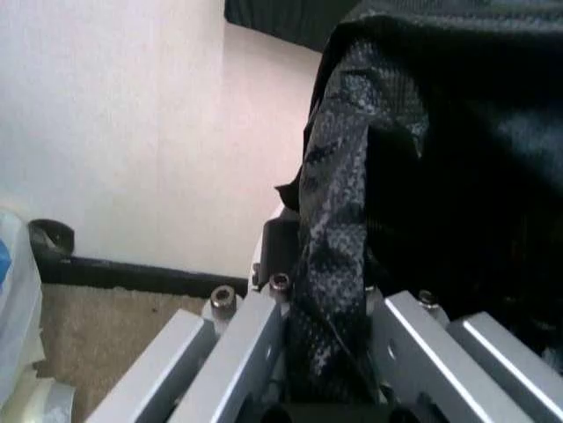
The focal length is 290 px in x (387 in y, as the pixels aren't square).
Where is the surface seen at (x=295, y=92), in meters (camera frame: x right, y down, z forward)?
(0.022, -0.129, 0.398)

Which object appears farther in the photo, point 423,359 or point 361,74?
point 361,74

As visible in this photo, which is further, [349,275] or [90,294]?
[90,294]

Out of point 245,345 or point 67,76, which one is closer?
point 245,345

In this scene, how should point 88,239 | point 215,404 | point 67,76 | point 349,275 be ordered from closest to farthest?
point 215,404 → point 349,275 → point 67,76 → point 88,239

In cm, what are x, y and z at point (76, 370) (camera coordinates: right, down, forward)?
(-31.7, 18.1, 44.2)

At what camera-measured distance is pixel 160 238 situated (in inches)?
19.77

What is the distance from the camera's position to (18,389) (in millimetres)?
360

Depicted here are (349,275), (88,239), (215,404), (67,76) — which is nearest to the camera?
(215,404)

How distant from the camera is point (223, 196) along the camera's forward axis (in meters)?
0.473

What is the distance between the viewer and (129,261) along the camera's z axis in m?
0.521

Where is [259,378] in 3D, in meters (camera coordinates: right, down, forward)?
(-0.005, 0.032, 0.074)

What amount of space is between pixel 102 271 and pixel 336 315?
554mm

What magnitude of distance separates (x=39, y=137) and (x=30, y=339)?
0.694ft

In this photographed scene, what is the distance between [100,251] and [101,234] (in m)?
0.032

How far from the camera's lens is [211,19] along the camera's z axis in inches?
13.56

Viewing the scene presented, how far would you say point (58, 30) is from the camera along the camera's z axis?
333 millimetres

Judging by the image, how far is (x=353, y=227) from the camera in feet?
0.284

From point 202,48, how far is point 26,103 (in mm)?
238

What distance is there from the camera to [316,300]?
0.272 feet

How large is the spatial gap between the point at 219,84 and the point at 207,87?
0.056 feet

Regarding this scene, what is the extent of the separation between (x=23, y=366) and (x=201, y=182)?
0.976 ft

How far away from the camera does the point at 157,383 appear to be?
6.1 cm
